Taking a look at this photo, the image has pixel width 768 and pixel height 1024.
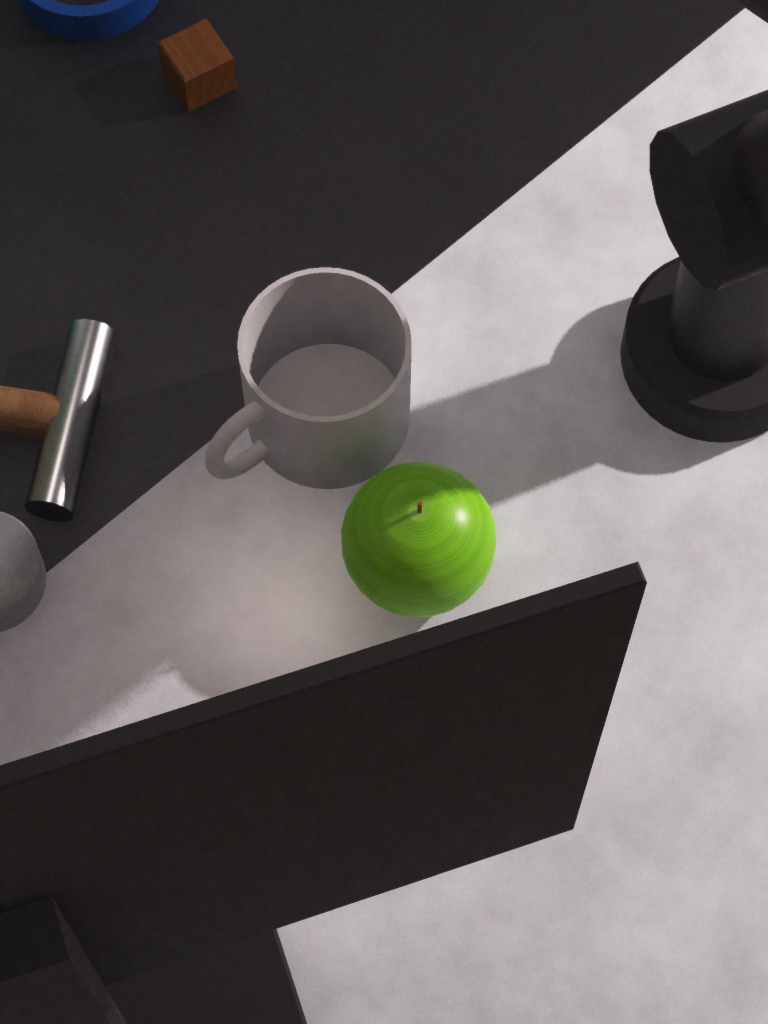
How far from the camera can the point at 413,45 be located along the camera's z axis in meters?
1.303

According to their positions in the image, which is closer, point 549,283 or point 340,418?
point 340,418

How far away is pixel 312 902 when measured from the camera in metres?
0.968

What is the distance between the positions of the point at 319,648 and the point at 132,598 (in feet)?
0.340

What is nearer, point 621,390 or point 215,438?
point 215,438

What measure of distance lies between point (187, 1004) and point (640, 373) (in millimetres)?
408

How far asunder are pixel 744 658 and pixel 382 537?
206 mm

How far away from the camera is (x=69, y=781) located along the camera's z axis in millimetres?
711

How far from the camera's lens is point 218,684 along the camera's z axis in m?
1.145

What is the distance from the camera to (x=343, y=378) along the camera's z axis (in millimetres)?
1211

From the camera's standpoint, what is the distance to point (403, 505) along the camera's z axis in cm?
110.5

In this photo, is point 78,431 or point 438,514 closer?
point 438,514

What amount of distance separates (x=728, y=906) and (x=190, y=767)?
445 millimetres

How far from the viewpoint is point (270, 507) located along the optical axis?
1.185 meters

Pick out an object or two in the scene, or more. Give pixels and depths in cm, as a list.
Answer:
- mug [322, 371]: 121.3 cm

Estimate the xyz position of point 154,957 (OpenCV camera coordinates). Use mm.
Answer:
(-101, 195, 962)

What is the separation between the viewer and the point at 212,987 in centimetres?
107.3

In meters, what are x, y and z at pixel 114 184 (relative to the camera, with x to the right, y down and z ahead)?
(-0.156, -0.189, 1.265)
